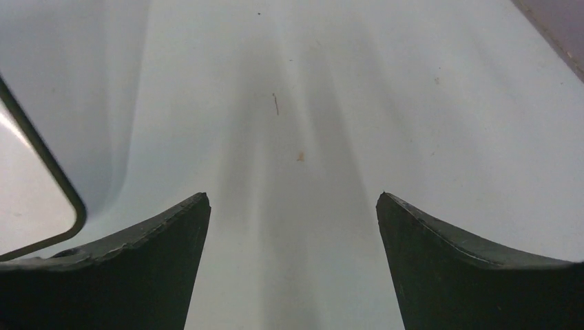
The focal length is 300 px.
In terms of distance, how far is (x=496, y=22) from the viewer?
281 mm

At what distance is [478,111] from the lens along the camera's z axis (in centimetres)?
23.5

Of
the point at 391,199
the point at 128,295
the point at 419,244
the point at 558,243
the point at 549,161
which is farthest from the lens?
the point at 549,161

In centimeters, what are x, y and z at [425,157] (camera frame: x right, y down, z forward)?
(9.9, -0.7, 22.2)

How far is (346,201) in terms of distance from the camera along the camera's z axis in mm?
212

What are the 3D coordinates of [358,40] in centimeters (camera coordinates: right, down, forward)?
(6.3, -12.4, 29.0)

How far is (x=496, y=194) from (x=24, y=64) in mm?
487

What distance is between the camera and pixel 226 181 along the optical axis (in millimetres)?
232

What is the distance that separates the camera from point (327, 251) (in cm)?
19.7

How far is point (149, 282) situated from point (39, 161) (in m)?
0.15

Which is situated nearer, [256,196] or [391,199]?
[391,199]

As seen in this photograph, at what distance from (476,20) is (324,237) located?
0.26m

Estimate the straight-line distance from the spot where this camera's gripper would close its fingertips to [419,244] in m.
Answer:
0.07

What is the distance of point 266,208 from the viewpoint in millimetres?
217

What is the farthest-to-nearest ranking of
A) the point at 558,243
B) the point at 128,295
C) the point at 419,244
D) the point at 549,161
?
the point at 549,161, the point at 558,243, the point at 419,244, the point at 128,295

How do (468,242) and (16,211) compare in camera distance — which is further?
(16,211)

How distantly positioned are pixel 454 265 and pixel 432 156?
160 millimetres

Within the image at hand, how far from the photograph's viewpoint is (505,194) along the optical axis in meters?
0.20

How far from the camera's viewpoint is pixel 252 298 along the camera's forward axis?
189 millimetres

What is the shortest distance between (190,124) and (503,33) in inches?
11.82

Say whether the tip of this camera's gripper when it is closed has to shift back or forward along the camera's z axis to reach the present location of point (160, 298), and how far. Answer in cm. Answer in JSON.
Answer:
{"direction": "back", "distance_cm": 5.3}

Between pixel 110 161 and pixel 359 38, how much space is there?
10.13 inches

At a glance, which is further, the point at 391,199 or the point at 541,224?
the point at 541,224

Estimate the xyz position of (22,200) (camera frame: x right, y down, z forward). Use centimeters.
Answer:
(-17.3, 2.2, 18.7)

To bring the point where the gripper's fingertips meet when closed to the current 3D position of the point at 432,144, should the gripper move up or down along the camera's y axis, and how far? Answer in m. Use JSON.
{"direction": "up", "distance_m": 0.034}

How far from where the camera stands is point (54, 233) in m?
0.20

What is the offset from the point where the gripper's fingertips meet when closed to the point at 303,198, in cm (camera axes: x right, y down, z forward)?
(0.7, 0.6, 6.8)
